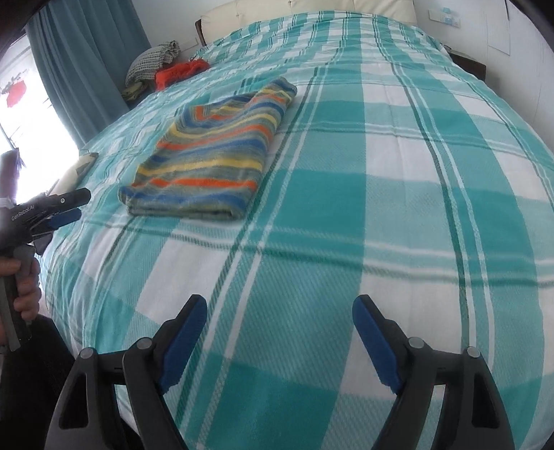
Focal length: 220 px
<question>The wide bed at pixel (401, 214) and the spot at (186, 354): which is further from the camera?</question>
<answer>the wide bed at pixel (401, 214)</answer>
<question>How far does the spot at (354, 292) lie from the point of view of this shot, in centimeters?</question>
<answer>about 12.2cm</answer>
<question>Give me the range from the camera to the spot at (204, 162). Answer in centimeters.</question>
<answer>about 23.7cm</answer>
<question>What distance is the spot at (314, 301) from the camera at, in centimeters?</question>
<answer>about 12.5cm</answer>
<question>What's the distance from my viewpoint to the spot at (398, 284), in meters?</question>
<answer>about 0.117m</answer>
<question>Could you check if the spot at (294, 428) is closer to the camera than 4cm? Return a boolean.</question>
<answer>false</answer>
